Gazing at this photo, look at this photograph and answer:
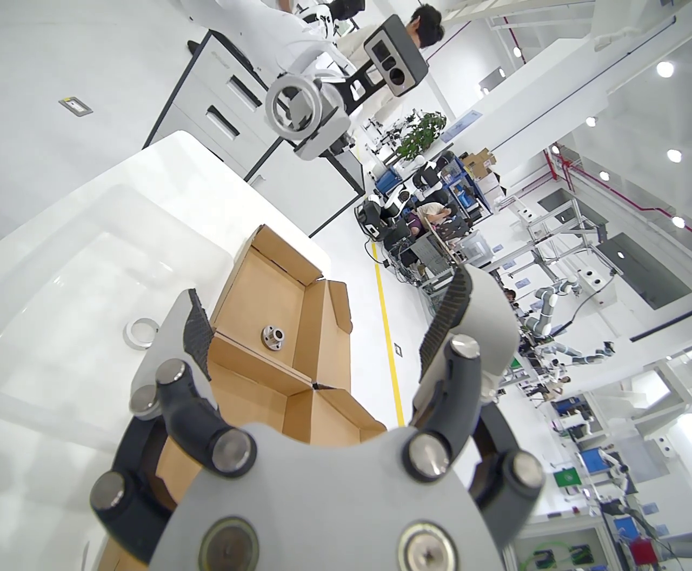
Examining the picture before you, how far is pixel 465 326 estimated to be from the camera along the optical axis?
8.4 centimetres

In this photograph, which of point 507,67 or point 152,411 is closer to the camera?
point 152,411

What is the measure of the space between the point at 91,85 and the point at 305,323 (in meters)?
2.322

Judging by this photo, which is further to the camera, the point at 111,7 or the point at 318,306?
the point at 111,7

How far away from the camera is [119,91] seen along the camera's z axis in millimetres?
1785

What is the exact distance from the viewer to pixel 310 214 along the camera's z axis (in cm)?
114.6

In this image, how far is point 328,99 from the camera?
11.08 inches

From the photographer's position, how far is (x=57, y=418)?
0.853 feet

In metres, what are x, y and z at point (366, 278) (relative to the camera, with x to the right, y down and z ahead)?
(0.348, 0.028, 3.014)

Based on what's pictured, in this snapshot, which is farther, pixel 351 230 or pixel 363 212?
pixel 363 212

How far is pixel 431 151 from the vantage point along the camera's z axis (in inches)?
183.39

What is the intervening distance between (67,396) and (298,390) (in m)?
0.322

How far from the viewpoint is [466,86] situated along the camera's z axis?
603.5 centimetres

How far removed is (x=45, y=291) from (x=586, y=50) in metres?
6.025

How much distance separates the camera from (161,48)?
2465mm

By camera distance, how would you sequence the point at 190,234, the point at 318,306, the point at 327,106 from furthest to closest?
the point at 318,306
the point at 190,234
the point at 327,106

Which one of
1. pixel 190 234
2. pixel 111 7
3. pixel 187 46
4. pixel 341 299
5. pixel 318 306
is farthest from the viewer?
pixel 187 46

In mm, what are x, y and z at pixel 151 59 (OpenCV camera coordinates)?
(-1690, -1994, 2263)

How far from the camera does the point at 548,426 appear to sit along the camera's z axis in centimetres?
555.5

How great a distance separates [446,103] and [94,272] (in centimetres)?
762.6

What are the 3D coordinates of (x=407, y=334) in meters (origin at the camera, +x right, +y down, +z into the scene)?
(0.839, 0.688, 3.047)

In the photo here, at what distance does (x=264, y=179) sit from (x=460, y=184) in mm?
4572

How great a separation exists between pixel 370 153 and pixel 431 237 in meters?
2.353
